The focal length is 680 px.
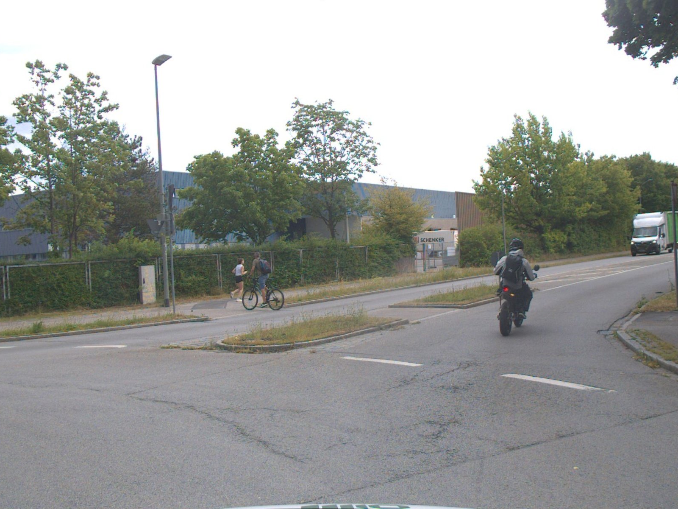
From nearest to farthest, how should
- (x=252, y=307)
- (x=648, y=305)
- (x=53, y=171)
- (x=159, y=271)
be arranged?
(x=648, y=305) → (x=252, y=307) → (x=53, y=171) → (x=159, y=271)

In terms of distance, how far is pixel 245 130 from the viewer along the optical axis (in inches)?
1270

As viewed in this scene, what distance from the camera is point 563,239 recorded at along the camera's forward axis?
196 feet

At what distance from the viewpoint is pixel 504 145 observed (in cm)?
5417

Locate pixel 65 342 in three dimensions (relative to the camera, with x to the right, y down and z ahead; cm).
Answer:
(-648, 197, 1602)

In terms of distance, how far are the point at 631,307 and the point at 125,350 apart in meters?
11.9

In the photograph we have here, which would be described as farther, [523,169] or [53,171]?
[523,169]

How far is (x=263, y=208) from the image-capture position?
3246 cm

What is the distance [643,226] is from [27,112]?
46.6m

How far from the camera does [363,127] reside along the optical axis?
123 feet

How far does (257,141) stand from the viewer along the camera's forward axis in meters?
32.6

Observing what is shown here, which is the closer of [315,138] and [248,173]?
[248,173]

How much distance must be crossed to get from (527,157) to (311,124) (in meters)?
23.2

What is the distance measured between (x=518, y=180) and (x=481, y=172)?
4.18 m

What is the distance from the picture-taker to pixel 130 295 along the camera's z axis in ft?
88.5

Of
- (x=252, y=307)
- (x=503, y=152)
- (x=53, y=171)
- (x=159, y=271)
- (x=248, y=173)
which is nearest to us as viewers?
(x=252, y=307)

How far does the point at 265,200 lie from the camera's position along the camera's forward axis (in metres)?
32.6

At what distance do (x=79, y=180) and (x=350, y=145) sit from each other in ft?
54.0

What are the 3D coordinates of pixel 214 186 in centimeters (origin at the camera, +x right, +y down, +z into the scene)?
(-583, -302, 3184)

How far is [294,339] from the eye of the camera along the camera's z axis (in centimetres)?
1341

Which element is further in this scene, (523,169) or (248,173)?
(523,169)

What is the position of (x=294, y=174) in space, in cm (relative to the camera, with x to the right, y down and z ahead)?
(-218, -367, 3312)

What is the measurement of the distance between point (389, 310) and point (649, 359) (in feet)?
32.5
